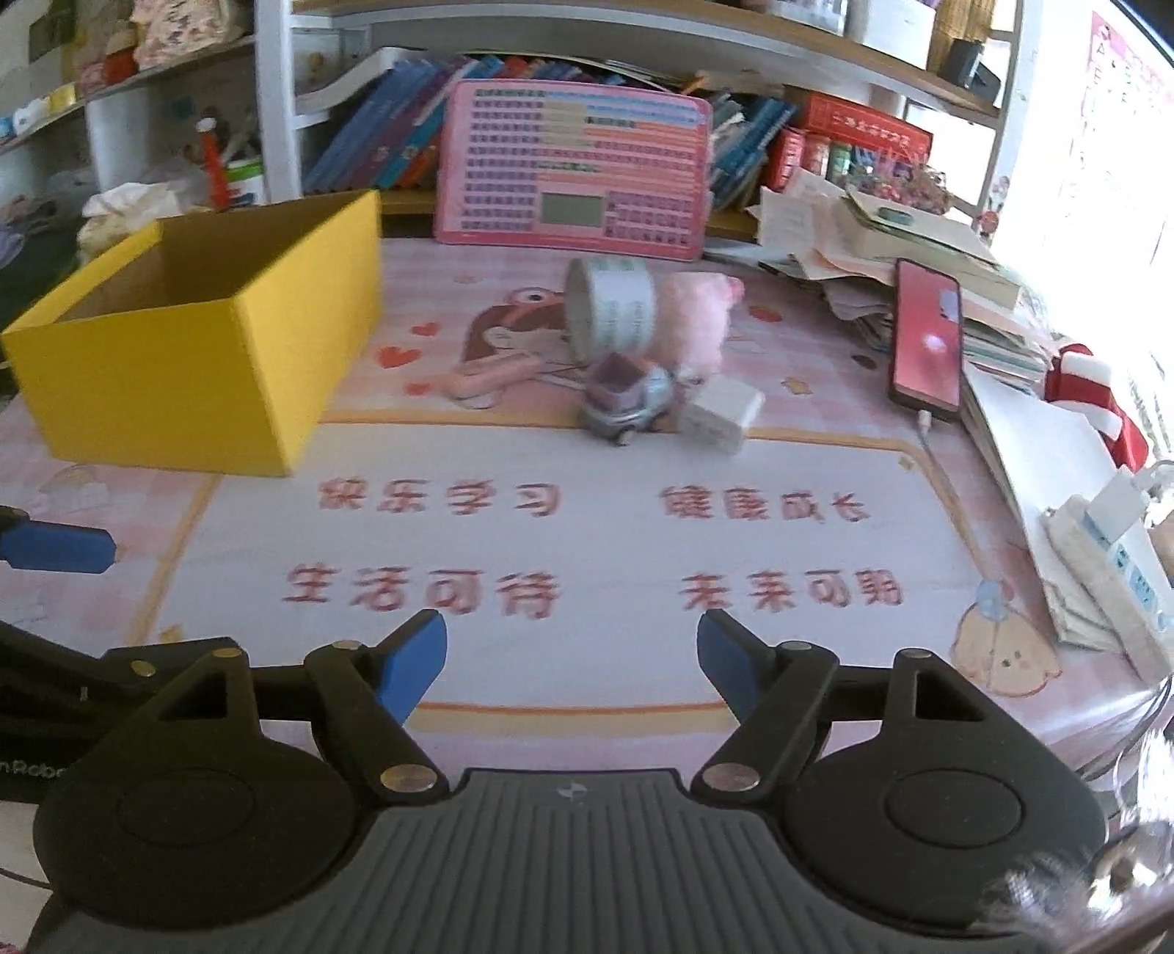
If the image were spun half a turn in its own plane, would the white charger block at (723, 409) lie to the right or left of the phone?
right
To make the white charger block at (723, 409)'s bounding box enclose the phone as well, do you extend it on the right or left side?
right
